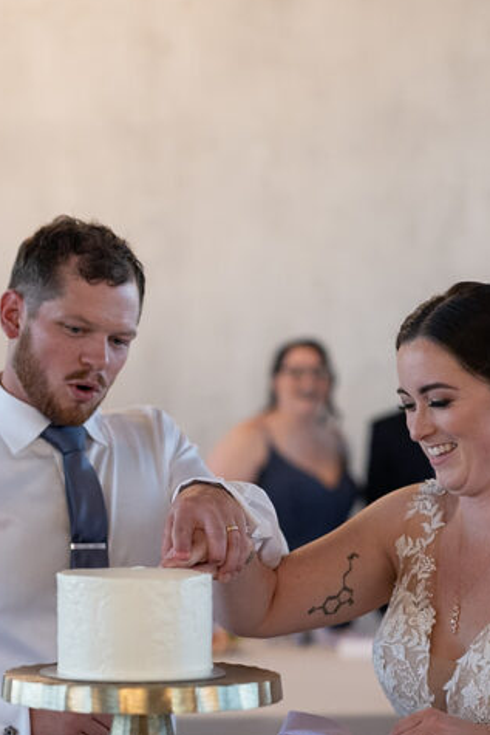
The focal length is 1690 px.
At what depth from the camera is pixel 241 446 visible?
6.27 metres

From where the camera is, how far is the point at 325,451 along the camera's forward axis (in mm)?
6385

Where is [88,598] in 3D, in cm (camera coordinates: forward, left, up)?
(206, 19, -28)

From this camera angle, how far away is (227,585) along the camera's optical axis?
2820 mm

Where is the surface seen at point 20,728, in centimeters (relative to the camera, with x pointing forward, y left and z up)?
(252, 33, -53)

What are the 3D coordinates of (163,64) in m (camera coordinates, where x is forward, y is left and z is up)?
(6.97, 0.34, 1.26)

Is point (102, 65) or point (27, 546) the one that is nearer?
point (27, 546)

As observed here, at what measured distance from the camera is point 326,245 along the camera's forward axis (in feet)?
23.2

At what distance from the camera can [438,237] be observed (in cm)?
716

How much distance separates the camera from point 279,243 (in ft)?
23.2

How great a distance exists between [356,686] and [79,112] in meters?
3.49

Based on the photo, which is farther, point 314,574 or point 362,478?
point 362,478

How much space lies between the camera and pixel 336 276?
7.10 m

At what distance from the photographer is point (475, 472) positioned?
2.73 m

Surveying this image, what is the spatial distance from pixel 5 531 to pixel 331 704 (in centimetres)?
133

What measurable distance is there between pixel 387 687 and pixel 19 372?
0.81m

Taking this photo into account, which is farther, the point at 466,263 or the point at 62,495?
the point at 466,263

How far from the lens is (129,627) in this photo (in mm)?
2048

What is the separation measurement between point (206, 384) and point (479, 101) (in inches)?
65.5

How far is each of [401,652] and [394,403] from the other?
14.1 feet

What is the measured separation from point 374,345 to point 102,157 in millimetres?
1384
